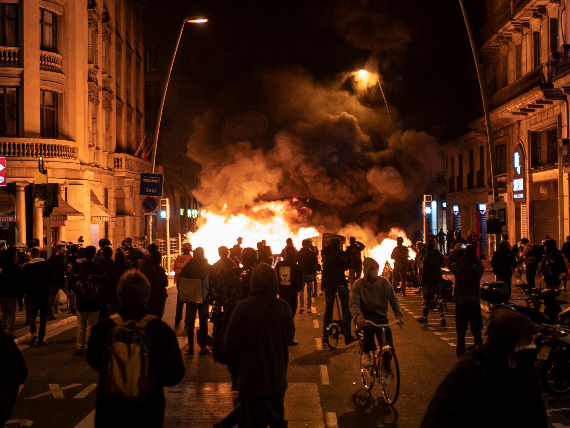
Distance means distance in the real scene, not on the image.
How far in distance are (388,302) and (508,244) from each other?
11080mm

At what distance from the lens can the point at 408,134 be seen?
35.4m

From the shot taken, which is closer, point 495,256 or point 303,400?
point 303,400

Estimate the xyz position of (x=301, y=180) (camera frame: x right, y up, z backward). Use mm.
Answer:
(721, 1431, -32204)

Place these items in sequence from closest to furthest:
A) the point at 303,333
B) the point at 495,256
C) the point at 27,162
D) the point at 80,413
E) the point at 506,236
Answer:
1. the point at 80,413
2. the point at 303,333
3. the point at 495,256
4. the point at 506,236
5. the point at 27,162

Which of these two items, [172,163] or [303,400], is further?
[172,163]

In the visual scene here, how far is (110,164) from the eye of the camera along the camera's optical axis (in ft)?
133

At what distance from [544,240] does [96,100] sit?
22.7 metres

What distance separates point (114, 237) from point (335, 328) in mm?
28263

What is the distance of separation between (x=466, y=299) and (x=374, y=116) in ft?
77.7

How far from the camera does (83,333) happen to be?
1243 centimetres

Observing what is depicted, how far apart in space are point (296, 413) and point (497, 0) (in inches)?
1425

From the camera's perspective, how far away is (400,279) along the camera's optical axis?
23179 mm

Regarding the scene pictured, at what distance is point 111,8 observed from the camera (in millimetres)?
41582

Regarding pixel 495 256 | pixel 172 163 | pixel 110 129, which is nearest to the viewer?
pixel 495 256

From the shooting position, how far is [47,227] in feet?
62.1

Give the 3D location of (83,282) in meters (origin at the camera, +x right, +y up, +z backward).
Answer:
(-3.22, -1.10, -12.16)

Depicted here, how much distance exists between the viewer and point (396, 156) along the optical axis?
35149mm

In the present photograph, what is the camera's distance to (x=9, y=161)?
30.6 metres

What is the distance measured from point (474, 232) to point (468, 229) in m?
9.05

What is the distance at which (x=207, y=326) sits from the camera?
12.6 m

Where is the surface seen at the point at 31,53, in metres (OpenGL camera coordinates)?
(-10.46, 6.60, -31.51)
